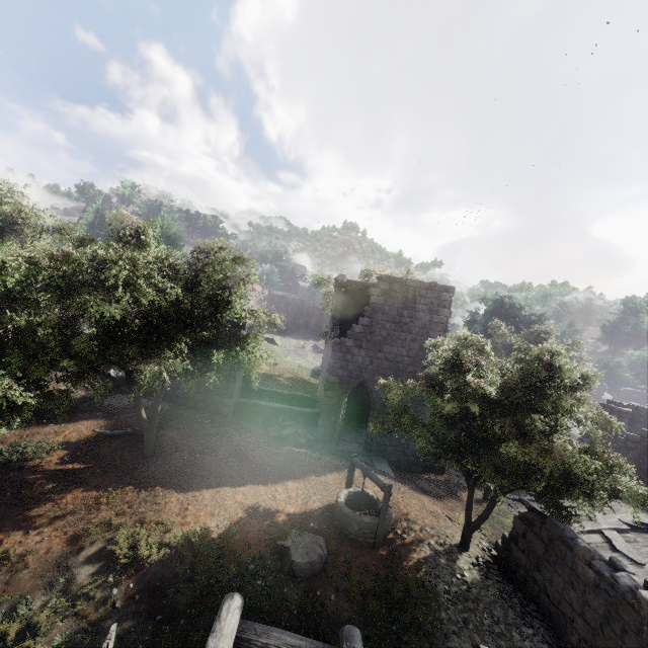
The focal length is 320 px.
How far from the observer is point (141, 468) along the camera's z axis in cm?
1121

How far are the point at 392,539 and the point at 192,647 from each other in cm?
678

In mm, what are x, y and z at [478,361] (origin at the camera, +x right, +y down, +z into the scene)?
(5171, 1272, 10852)

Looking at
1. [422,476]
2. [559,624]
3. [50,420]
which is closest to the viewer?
[559,624]

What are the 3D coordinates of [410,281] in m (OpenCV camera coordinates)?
(4.63, -2.25, 17.33)

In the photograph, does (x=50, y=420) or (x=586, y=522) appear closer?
(x=586, y=522)

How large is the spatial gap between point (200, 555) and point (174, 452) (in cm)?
484

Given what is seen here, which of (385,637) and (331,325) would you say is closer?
(385,637)

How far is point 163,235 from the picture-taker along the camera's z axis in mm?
30391

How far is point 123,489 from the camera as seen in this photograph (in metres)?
10.3

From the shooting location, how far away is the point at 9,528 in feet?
27.9

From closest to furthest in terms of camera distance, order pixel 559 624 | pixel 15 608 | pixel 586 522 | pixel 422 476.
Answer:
pixel 15 608
pixel 559 624
pixel 586 522
pixel 422 476

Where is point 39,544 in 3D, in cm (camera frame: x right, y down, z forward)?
(-729, 566, 832)

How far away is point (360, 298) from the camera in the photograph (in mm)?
22859

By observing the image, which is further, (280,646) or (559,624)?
(559,624)

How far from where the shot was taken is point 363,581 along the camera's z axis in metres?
9.17

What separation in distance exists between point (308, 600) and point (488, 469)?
19.2 ft

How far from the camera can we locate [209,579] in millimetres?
8234

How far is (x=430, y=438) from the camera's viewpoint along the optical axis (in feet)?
35.8

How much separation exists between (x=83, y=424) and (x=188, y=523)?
7.20m

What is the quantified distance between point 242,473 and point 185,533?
10.7ft

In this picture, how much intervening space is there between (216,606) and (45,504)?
5910mm

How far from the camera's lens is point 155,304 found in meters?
9.72
